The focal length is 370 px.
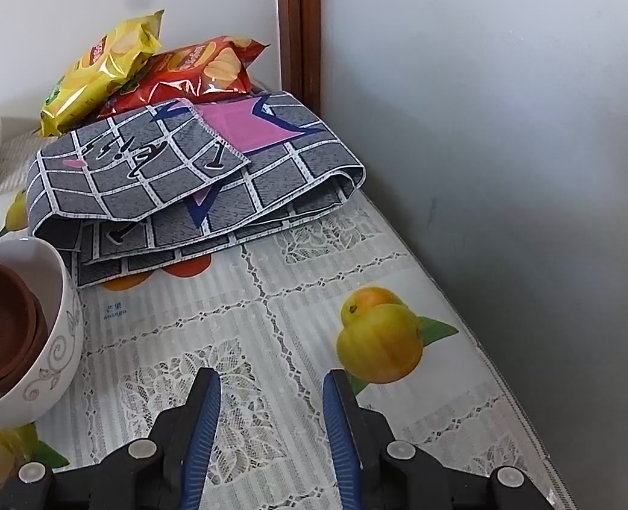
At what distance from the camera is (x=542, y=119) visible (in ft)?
0.800

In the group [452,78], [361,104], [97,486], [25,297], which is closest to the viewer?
[97,486]

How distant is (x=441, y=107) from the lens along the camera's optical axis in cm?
34.9

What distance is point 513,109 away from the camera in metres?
0.267

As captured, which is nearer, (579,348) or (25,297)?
(25,297)

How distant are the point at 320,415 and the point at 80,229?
0.688 ft

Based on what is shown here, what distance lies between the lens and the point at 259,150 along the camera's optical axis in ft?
0.943

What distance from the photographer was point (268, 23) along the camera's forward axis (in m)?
0.506

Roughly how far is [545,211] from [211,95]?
1.091 ft

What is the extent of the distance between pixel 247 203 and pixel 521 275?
0.838ft

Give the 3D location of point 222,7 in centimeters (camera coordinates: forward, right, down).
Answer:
(45.7, -12.5, -37.7)

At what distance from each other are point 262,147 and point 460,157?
0.199m

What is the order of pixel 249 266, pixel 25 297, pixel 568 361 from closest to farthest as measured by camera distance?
pixel 25 297, pixel 249 266, pixel 568 361

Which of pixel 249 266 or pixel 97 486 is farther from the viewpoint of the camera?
pixel 249 266

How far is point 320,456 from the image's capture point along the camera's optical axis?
166 mm

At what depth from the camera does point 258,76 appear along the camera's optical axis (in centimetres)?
56.3

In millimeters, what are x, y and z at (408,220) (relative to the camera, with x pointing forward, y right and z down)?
(463, 121, -44)

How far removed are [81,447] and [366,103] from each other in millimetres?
480

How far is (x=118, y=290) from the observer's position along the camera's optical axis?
227mm

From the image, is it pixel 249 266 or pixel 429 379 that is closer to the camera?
pixel 429 379

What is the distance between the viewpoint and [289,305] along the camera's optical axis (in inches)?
8.98

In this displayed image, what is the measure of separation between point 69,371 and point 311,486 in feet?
0.447

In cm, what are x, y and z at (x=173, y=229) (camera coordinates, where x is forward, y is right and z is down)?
(24.4, -9.7, -1.9)
